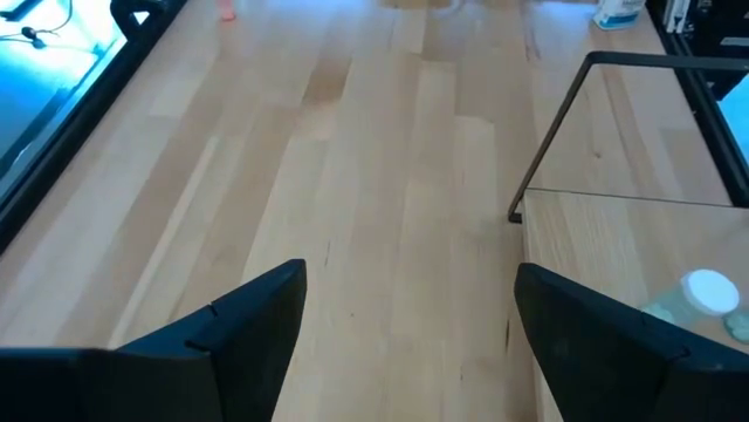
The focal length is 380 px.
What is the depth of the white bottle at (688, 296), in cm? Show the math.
Physical span ≈ 2.8 cm
Endpoints: (682, 278), (697, 320)
Span in the image = sqrt((697 - 682)^2 + (320 - 278)^2) = 45 px
Distance from the camera = focal length * physical span / span in the image = 380 * 2.8 / 45 = 23.6 cm
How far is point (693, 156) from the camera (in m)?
0.41
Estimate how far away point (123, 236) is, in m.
0.37
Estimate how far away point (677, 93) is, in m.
0.47
